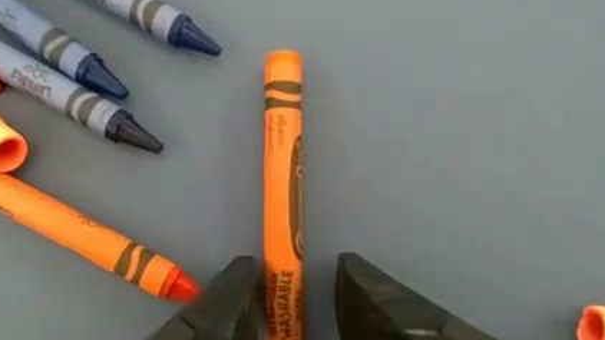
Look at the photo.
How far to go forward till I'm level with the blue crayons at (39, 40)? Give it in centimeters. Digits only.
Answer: 2.1
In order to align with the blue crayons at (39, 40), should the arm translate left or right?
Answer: left
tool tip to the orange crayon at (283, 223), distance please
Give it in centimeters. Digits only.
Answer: 1.6
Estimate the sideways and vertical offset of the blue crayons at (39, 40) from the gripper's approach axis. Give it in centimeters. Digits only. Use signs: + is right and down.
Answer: (-6.1, -5.4)
